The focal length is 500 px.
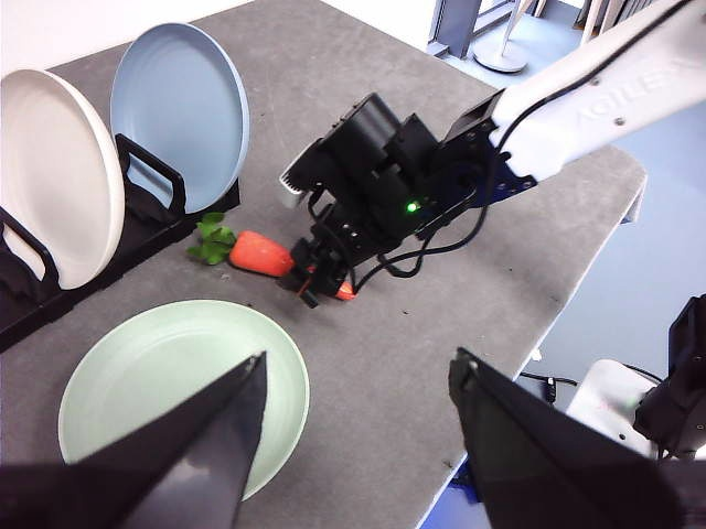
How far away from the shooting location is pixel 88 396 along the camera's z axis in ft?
1.400

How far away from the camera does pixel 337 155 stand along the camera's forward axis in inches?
14.63

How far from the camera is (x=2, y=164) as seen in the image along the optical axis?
1.630 ft

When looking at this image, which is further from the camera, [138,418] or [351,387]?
[351,387]

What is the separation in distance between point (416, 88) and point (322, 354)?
0.538 metres

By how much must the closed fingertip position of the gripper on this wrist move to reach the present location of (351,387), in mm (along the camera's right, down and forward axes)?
(-9, 90, 345)

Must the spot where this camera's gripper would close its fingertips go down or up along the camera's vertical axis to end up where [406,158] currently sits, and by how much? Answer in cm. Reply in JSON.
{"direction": "up", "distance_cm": 10.5}

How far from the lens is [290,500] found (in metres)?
0.406

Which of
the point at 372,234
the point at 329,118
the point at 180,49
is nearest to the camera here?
the point at 372,234

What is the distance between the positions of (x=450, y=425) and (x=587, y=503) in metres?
0.413

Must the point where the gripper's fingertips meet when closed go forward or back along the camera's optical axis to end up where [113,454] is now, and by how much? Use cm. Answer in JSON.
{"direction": "back", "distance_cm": 5.2}

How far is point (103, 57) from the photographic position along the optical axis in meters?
0.772

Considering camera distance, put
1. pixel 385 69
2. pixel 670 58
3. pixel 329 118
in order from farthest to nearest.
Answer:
pixel 385 69, pixel 329 118, pixel 670 58

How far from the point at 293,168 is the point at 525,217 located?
0.381m

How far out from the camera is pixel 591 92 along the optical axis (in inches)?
12.12

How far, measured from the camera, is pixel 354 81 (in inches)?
33.09

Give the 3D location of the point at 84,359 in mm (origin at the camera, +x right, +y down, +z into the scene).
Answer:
(-238, 82, 434)

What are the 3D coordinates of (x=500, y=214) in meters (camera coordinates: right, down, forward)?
(0.185, -0.068, 0.666)

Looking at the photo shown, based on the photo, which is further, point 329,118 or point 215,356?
point 329,118

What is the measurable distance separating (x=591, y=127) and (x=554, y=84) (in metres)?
0.036

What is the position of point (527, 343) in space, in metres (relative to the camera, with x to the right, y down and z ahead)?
(0.178, 0.084, 0.537)

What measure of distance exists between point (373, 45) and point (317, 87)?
190mm

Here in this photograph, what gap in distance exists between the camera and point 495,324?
547mm

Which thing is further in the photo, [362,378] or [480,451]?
[362,378]

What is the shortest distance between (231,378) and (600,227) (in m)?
0.668

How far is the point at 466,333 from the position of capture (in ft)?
1.753

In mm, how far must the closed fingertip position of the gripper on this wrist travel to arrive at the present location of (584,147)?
267
